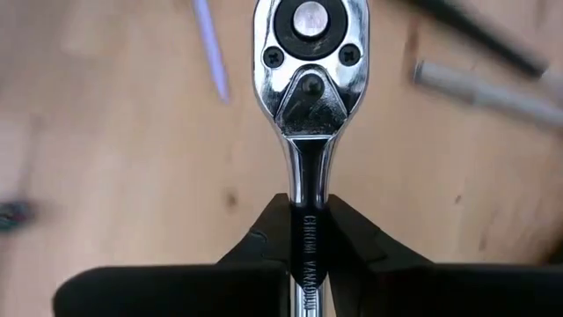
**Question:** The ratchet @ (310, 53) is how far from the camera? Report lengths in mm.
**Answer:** It's roughly 78mm from the lens.

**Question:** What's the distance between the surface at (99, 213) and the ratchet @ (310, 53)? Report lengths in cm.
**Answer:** Somewhere around 16.6cm.

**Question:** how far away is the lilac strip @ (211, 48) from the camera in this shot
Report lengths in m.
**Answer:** I'd say 0.181m.

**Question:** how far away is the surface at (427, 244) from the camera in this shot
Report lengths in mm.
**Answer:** It's about 156mm away.

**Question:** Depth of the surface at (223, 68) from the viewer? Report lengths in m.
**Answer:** I'd say 0.179m.

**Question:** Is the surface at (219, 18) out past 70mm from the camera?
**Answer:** yes

